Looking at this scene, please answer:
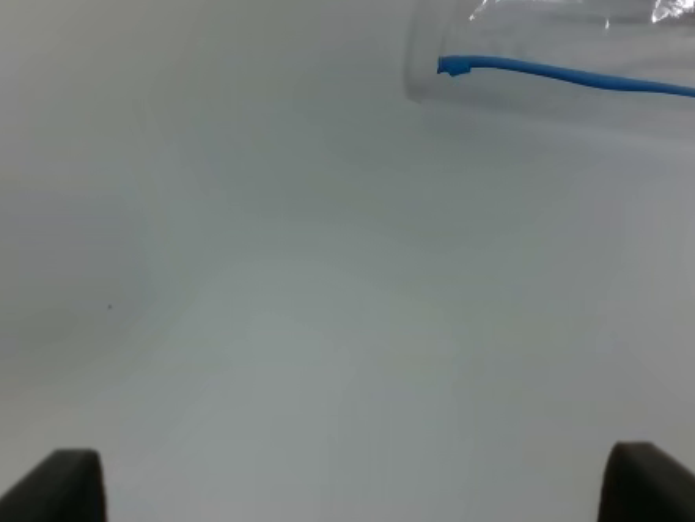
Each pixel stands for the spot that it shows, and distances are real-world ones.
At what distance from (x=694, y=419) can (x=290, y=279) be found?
185 mm

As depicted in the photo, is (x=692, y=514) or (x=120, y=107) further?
(x=120, y=107)

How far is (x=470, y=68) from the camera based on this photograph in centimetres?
53.2

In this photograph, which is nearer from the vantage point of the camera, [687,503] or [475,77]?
[687,503]

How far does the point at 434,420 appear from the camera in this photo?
399 mm

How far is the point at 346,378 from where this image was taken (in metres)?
0.41

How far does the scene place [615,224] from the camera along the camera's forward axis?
47.1 centimetres

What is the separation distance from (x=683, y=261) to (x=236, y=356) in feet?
0.71

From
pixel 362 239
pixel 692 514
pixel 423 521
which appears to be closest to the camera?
pixel 692 514

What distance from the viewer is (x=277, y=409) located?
39.7 cm

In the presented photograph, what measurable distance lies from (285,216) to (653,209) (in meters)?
0.18

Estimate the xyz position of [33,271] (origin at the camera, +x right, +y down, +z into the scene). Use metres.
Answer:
(-0.142, 0.005, 0.430)

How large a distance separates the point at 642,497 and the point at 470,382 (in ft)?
1.00

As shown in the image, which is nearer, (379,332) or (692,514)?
(692,514)

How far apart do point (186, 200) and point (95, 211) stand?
0.141ft

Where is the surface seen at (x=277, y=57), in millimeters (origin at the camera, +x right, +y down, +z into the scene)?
(-38, -112, 526)

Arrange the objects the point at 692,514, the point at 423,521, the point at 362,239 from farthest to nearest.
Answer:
the point at 362,239 > the point at 423,521 > the point at 692,514

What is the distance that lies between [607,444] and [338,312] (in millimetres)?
127

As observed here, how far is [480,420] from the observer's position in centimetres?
40.1

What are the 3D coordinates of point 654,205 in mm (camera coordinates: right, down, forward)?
(153, -28, 480)

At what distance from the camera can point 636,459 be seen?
0.377 feet

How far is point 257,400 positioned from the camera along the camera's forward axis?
399mm

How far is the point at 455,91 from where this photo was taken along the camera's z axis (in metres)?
0.52
